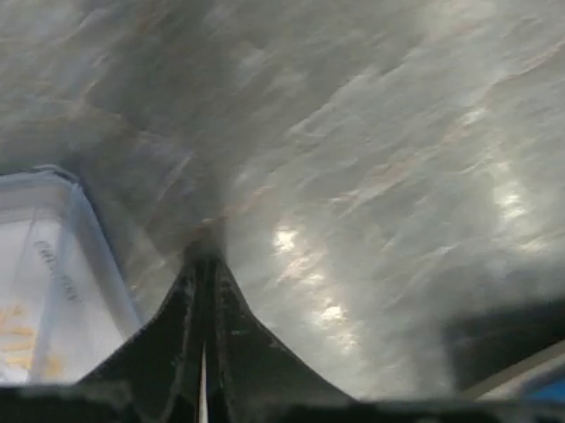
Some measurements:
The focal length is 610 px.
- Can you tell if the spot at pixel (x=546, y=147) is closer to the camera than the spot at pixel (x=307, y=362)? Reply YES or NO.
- YES
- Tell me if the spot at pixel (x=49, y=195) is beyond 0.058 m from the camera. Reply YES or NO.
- YES
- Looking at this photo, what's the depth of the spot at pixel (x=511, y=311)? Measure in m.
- 0.169 m
